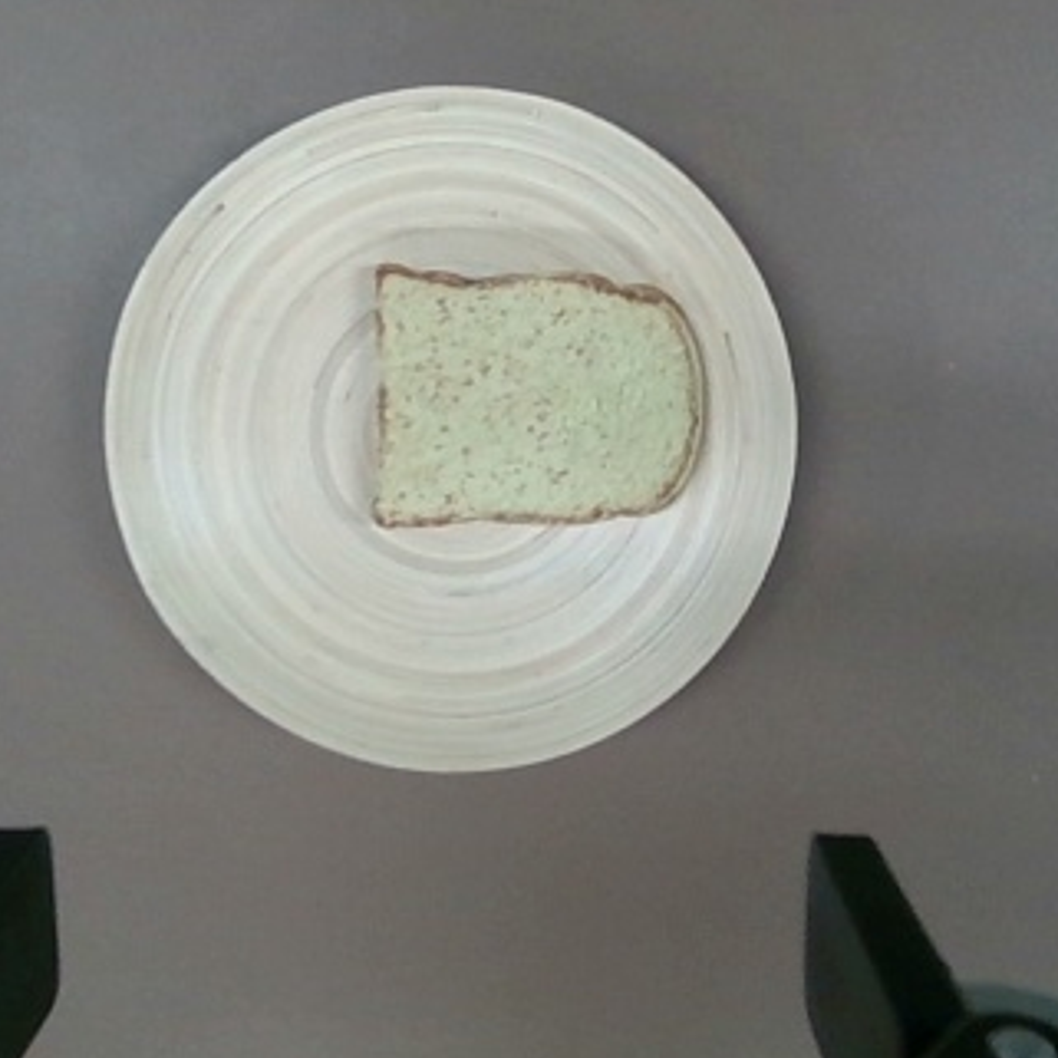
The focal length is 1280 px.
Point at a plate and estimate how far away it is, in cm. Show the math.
Location: (489, 644)
Edges: (107, 428), (795, 428)
Size in the image = 795 - 107 = 688 px
Real size ≈ 30.0 cm
Distance from the camera = focal length * real size / size in the image = 1280 * 30.0 / 688 = 55.8 cm
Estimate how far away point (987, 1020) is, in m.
0.11
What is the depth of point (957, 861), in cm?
61.3
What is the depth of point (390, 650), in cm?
58.2
